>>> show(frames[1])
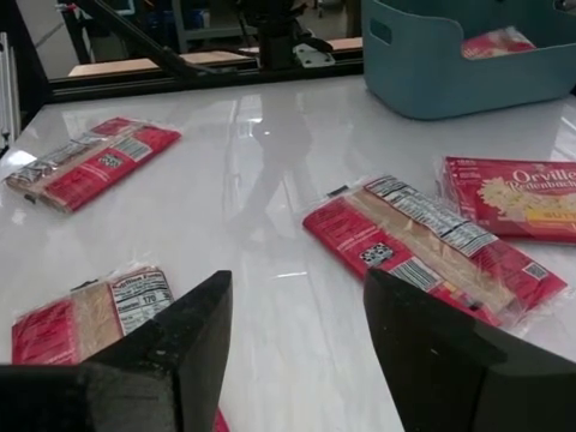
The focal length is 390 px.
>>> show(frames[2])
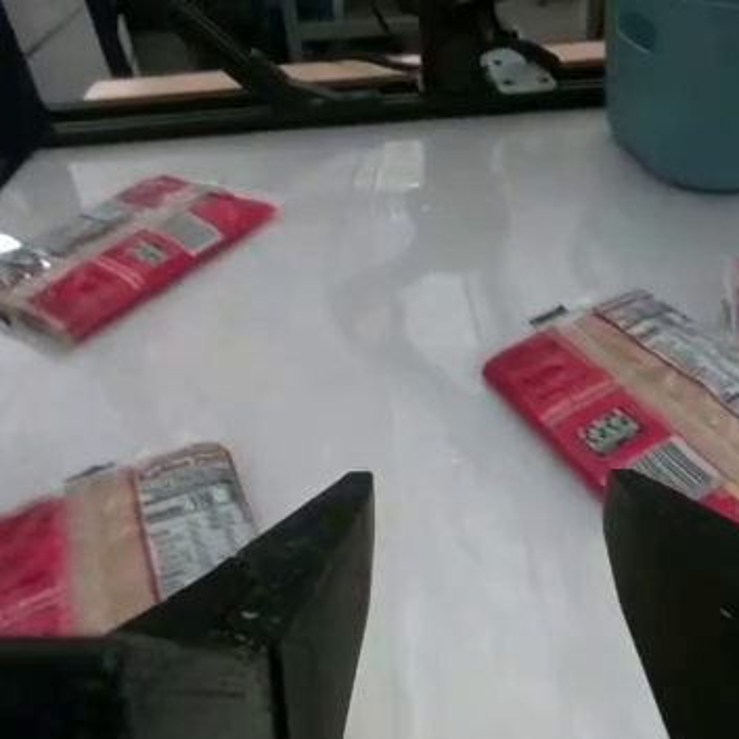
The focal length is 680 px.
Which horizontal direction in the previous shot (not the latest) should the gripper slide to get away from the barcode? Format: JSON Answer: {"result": "left"}
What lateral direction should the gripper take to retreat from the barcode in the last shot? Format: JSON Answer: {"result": "left"}
